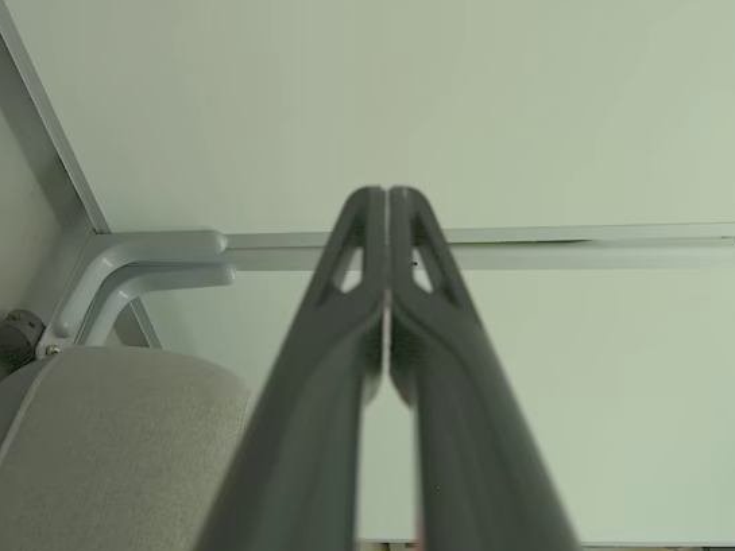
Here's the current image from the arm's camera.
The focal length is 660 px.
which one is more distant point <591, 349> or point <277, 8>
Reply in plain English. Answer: Given point <591, 349> and point <277, 8>, the farther one from the lens is point <591, 349>.
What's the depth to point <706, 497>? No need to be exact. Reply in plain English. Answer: From the lens, point <706, 497> is about 1399 millimetres away.
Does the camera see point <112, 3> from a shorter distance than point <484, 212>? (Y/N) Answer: Y.
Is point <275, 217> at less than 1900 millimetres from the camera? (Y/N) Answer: Y.
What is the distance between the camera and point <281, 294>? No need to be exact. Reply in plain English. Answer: Point <281, 294> sits 984 millimetres from the camera.
